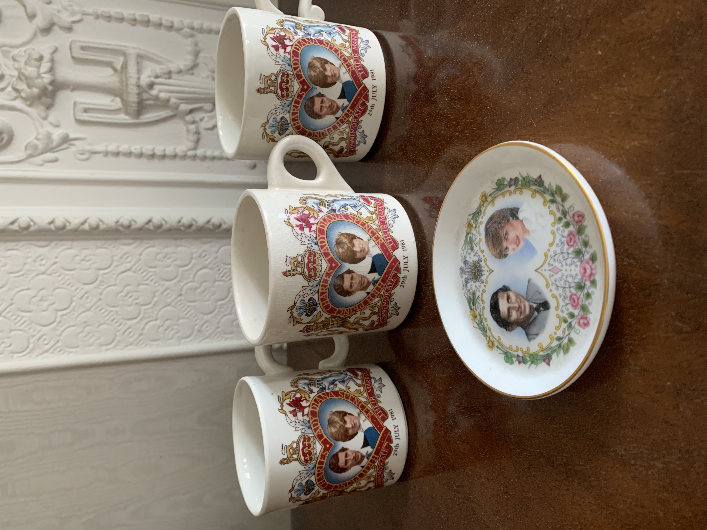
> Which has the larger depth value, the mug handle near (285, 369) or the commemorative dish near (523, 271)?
mug handle
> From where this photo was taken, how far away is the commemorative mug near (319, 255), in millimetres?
356
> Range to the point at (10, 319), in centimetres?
48.6
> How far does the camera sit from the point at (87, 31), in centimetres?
49.5
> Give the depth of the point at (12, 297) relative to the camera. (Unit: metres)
0.486
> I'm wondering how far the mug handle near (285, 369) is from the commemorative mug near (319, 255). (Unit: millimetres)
84
